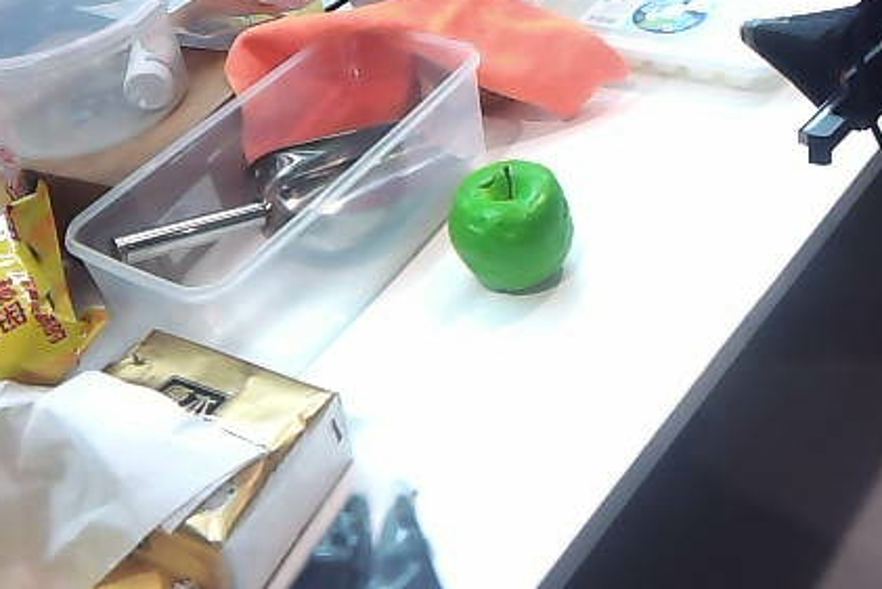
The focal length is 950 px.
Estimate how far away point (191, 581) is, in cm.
47.8
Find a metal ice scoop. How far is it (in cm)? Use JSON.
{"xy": [273, 187], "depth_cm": 67.3}
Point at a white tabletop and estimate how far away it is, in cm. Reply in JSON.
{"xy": [707, 195], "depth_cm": 67.0}
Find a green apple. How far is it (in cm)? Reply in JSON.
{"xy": [510, 223], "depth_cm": 57.3}
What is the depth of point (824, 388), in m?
1.44
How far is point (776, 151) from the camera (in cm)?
69.9
